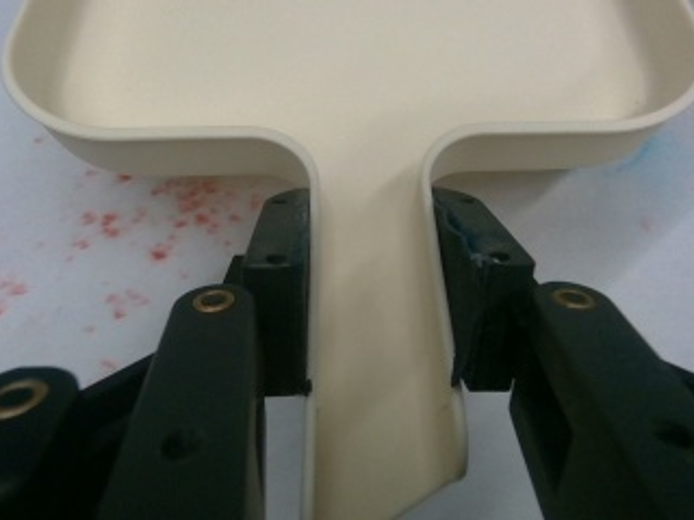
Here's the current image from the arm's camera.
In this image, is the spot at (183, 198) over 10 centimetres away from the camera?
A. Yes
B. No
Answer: A
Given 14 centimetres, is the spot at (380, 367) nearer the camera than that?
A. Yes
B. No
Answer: A
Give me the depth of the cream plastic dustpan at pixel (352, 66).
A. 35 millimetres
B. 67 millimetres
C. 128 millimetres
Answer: C
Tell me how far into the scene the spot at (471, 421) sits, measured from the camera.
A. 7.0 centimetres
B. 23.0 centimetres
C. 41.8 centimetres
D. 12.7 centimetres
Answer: D
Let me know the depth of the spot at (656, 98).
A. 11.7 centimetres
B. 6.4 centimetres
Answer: A
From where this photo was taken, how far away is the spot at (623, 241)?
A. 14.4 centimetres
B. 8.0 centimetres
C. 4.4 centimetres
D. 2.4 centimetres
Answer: A
